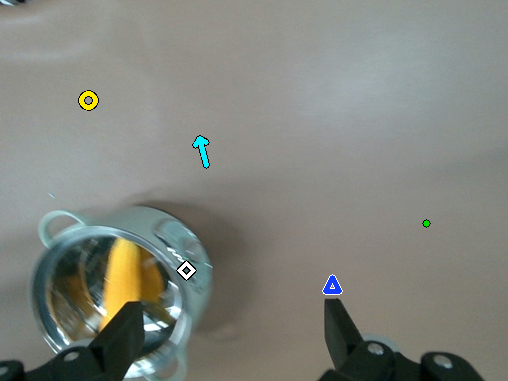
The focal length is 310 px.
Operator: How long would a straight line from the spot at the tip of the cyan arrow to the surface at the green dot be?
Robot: approx. 40.3 cm
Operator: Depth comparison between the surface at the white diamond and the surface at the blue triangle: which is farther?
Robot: the surface at the blue triangle
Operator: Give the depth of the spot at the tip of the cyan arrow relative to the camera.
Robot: approx. 51.2 cm
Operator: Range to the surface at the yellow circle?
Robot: approx. 51.1 cm
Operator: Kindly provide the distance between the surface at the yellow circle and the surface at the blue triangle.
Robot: approx. 52.4 cm
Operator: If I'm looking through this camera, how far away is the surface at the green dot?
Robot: approx. 50.7 cm
